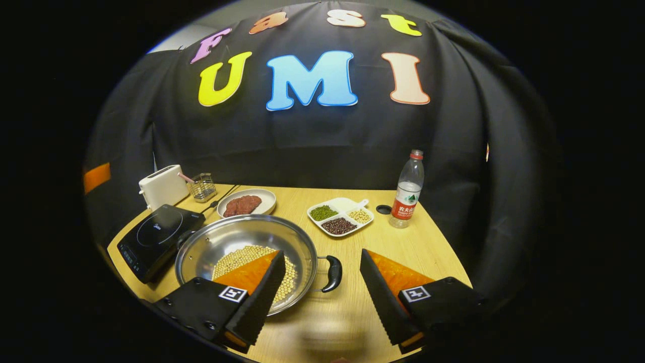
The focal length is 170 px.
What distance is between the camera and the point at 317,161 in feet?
2.102

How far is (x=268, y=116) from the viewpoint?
574 mm

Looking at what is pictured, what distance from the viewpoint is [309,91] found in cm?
51.6

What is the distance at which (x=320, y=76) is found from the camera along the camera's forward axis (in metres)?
0.484

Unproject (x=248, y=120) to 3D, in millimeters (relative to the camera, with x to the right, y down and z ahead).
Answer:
(-318, -313, 584)

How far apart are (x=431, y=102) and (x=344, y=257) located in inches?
26.87

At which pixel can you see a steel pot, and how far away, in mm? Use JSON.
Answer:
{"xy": [242, 241], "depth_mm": 325}

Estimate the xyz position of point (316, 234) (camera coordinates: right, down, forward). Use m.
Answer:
(-0.018, 0.143, 0.397)

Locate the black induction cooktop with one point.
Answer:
[160,236]

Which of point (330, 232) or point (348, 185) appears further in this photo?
point (348, 185)

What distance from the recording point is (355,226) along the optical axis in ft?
1.323

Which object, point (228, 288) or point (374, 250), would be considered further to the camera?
point (374, 250)

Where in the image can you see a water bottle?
(409,190)

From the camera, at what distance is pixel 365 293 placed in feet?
0.721

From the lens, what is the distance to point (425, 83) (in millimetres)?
424

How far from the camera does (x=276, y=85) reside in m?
0.511

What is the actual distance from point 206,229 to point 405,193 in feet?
1.558

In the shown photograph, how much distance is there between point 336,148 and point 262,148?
314mm

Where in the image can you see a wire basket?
(203, 185)

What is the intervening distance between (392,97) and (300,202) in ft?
1.843

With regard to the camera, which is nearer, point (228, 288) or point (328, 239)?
point (228, 288)

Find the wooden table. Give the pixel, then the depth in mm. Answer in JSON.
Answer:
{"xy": [428, 247], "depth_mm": 305}

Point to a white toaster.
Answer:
(164,185)
